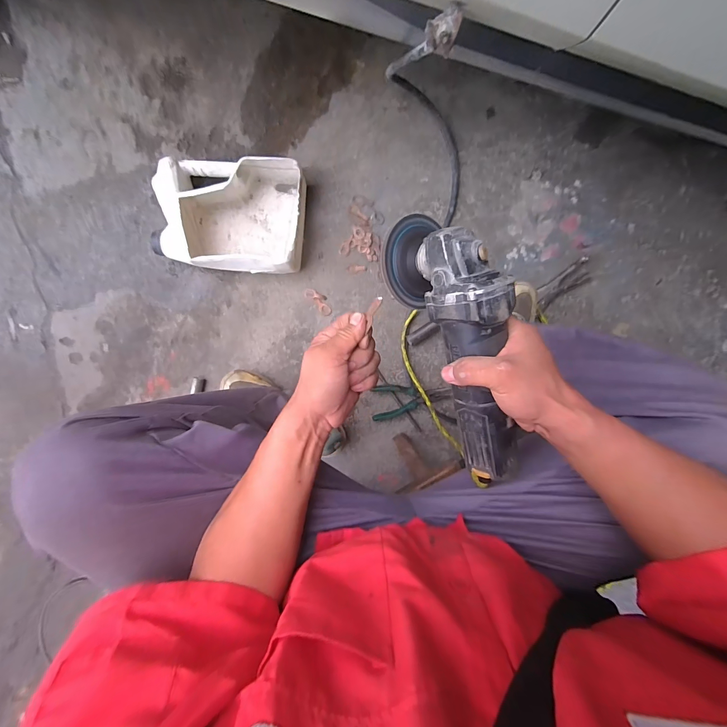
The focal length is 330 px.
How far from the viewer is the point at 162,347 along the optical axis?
2.427 feet

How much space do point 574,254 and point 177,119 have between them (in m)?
0.896

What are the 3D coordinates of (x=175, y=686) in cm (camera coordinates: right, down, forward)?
(-11.9, 20.4, 20.9)

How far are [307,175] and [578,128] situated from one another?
0.592 meters

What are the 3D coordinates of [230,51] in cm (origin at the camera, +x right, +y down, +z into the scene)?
(-27.1, -63.5, 67.4)

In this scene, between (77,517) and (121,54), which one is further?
(121,54)

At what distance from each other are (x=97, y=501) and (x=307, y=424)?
0.181 metres

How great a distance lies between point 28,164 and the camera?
2.174 feet

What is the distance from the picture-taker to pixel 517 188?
71.8cm

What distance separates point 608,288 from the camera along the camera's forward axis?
75.9cm

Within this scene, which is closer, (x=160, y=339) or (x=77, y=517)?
(x=77, y=517)

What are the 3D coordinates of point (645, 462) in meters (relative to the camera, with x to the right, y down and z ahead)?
(0.225, 0.079, 0.264)

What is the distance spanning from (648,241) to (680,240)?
0.074 m

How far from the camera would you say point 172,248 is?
2.116 feet

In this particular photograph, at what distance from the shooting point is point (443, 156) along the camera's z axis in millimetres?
702

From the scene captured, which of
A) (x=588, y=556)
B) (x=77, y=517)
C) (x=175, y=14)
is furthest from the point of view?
(x=175, y=14)

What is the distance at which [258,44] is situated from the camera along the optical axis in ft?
2.225

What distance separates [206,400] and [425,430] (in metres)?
0.482

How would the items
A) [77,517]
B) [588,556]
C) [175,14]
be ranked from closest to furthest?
[77,517] < [588,556] < [175,14]

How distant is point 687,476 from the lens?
0.263 metres

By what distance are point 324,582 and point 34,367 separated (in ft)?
2.670

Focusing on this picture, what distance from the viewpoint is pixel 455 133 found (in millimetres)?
700

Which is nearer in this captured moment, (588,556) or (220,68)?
(588,556)
